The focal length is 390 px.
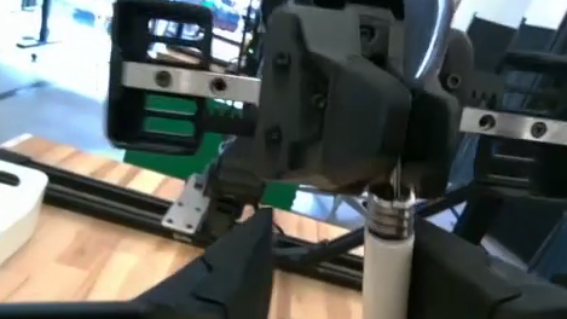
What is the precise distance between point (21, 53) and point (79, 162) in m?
3.78

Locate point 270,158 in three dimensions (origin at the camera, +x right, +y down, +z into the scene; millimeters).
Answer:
(-4, 0, 130)

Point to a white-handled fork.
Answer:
(388, 288)

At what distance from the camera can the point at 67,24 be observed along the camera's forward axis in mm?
3901

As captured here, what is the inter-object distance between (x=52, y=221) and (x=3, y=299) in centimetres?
14.8

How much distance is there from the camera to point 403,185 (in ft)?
0.26

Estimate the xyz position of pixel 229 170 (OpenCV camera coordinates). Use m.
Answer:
(-0.075, 0.016, 0.551)

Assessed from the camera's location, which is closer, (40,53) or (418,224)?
(418,224)

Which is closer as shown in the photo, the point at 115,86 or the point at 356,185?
the point at 356,185

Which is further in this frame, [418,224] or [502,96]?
[502,96]

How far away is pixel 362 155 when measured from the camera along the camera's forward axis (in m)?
0.08

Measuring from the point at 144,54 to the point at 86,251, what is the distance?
0.45m

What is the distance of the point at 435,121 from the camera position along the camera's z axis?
0.07 meters

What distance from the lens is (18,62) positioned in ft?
11.68

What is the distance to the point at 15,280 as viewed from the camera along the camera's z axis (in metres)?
0.44

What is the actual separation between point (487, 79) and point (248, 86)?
0.10 m

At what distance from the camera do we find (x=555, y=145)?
0.501ft

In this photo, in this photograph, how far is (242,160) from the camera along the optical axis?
1.803 ft
